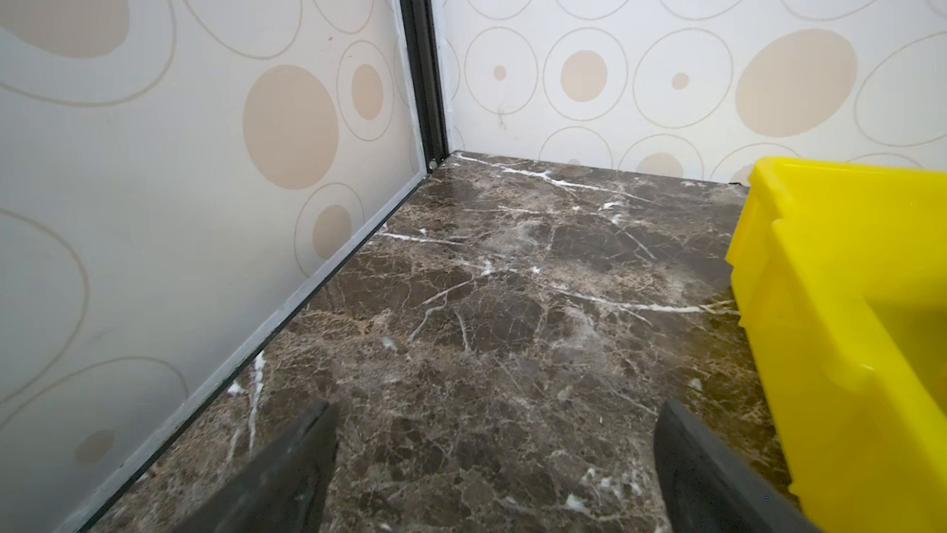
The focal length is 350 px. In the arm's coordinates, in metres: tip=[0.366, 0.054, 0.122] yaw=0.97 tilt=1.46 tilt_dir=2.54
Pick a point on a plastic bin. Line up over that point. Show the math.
Plastic bin: pixel (812, 300)
Spot straight below the gripper: below the image
Error right in the image ~ 0.133 m
Error up in the image ~ 0.054 m
Image right, in the arm's axes = (cos(yaw), sin(yaw)) = (cos(0.97), sin(0.97)) = (0.565, 0.825)
Image up, in the arm's axes = (-sin(yaw), cos(yaw)) = (-0.825, 0.565)
Move = error right * image right + error up * image up = 0.133 * (0.565, 0.825) + 0.054 * (-0.825, 0.565) = (0.031, 0.140) m
New position = tip + move = (0.366, 0.054) + (0.031, 0.140) = (0.397, 0.194) m
Length of the move = sqrt(0.031**2 + 0.140**2) = 0.143 m
Lined up to begin with (within 0.02 m)? 0.143 >= 0.02, so no
